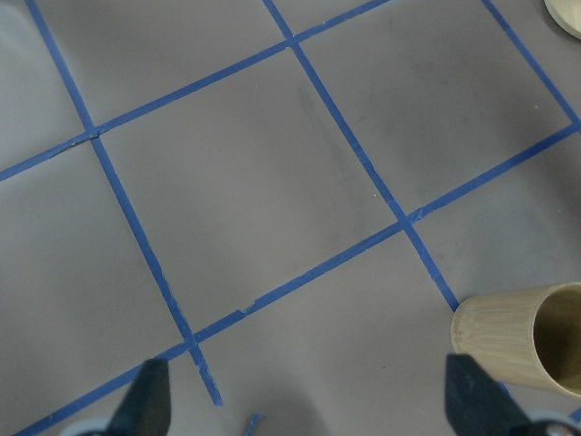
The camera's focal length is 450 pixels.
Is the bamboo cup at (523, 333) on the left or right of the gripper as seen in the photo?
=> I'd say right.
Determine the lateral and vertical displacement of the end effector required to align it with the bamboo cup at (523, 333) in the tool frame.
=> It's 17.1 centimetres right and 5.2 centimetres down.
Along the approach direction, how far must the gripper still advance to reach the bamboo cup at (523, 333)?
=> Around 16.2 centimetres to go.
